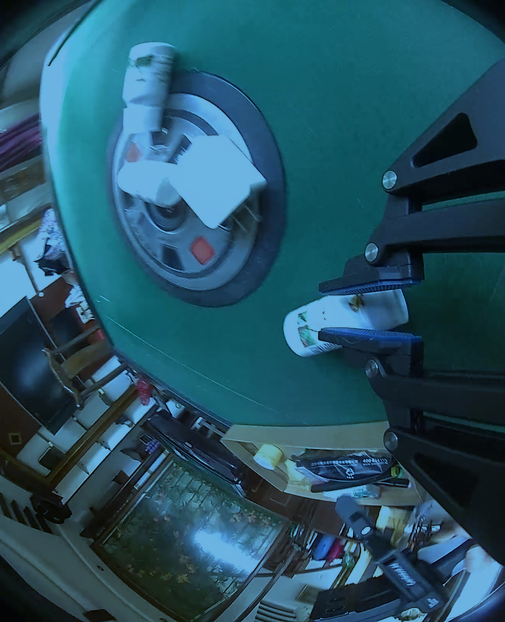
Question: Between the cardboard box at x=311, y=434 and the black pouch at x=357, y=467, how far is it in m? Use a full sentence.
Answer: As the crow flies, the black pouch at x=357, y=467 to the cardboard box at x=311, y=434 is 0.071 meters.

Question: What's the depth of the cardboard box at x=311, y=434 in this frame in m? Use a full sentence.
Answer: The cardboard box at x=311, y=434 is at a depth of 0.254 meters.

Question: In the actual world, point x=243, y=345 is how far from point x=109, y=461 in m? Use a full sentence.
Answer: Measured point to point, point x=243, y=345 and point x=109, y=461 are 3.523 meters apart.

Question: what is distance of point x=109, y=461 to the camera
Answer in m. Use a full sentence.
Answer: Seen from the camera, point x=109, y=461 lies at a depth of 2.280 meters.

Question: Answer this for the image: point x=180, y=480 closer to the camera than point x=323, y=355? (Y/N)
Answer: N

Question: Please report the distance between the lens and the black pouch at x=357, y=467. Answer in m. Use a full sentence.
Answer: From the viewpoint of this photo, the black pouch at x=357, y=467 is 0.212 meters away.

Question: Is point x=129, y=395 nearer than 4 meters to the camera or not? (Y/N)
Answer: Y

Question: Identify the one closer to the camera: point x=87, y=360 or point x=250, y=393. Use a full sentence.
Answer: Between point x=87, y=360 and point x=250, y=393, the one closer to the camera is point x=250, y=393.

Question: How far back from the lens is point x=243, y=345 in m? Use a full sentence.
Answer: Point x=243, y=345 is at a depth of 0.252 meters.

